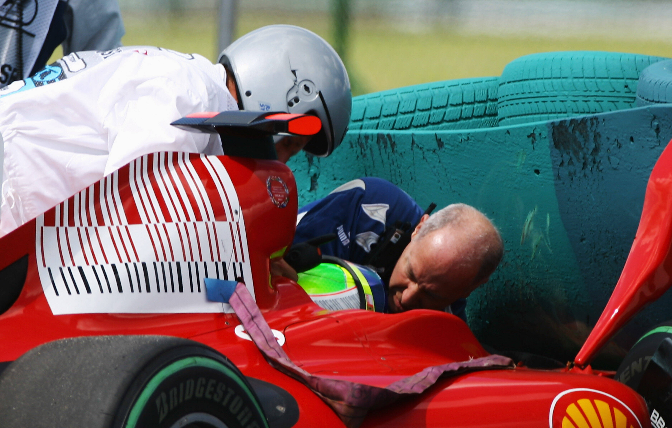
What's the depth of point column 309, row 220 in this frame? Use m.
Answer:
2.26
Need the closer of point column 172, row 277 and the silver open-face helmet to the camera.
Answer:
point column 172, row 277
Measure how far the silver open-face helmet seen at column 293, row 79 and point column 172, row 277 are from each other. Use m.
Answer:
0.64
Which one's nearer, point column 260, row 59 or point column 511, row 91?
Answer:
point column 260, row 59
